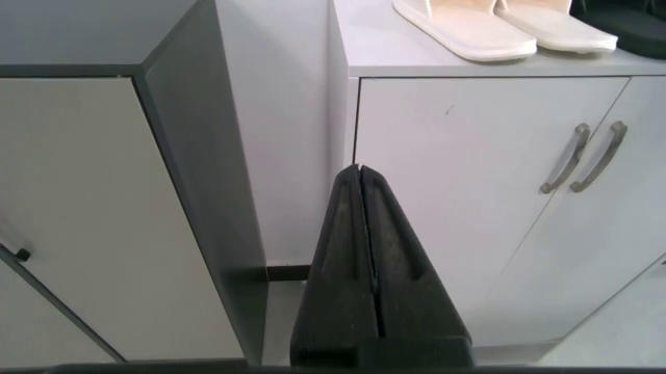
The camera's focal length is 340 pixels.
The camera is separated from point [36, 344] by 0.600 m.
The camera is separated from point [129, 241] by 0.442 m.
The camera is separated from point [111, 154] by 0.357 m.
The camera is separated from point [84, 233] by 0.427 m.
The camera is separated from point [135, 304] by 0.543 m.
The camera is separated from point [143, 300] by 0.535 m.
